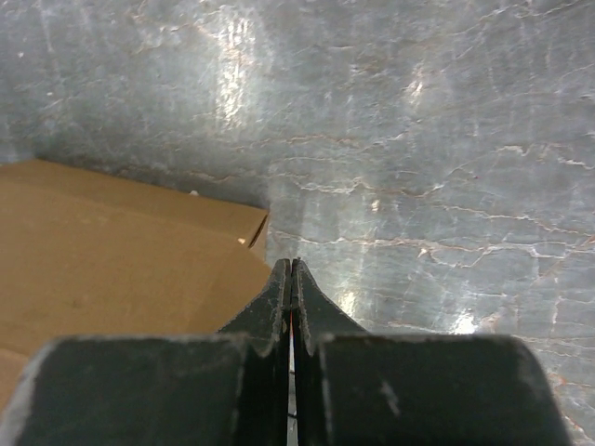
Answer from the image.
* **the point at <383, 55>–the box at <111, 269> distance:** 17.5cm
* **the point at <26, 256>–the point at <364, 385> distance:** 20.1cm
* **the point at <121, 185>–the point at <87, 125> distance:** 4.4cm
* **the point at <170, 23>–the point at <250, 85> distance:** 5.4cm
